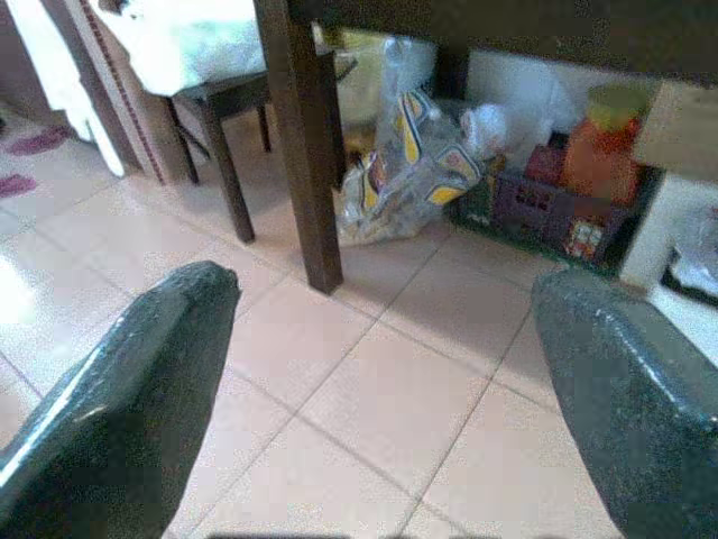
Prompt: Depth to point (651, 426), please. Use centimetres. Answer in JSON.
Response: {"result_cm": 6.3}

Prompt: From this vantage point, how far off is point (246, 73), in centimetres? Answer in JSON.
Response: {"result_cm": 103.4}

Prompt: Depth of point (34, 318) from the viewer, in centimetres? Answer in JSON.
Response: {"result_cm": 109.1}

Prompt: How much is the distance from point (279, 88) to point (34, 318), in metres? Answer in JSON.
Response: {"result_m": 0.842}

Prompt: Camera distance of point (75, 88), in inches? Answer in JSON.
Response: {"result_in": 53.0}

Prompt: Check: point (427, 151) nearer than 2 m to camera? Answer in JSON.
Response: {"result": true}

